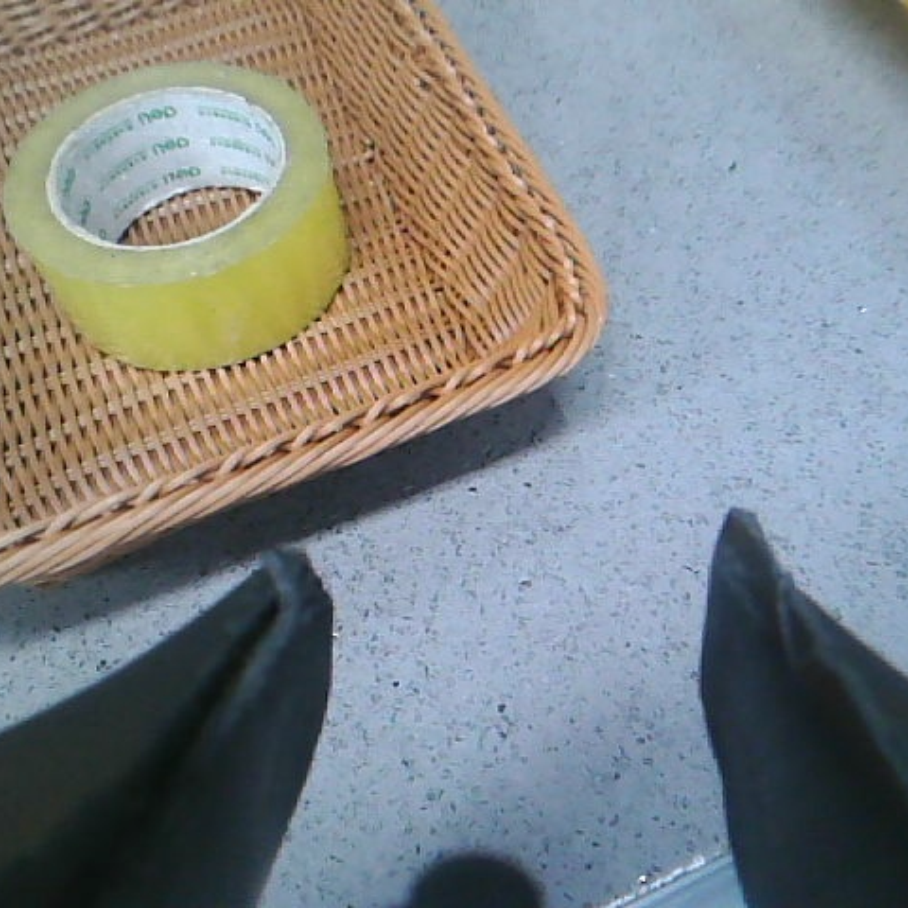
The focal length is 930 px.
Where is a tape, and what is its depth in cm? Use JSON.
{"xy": [157, 133], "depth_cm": 35.9}
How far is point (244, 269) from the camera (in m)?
0.309
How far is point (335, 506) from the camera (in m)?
0.328
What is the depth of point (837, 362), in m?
0.359
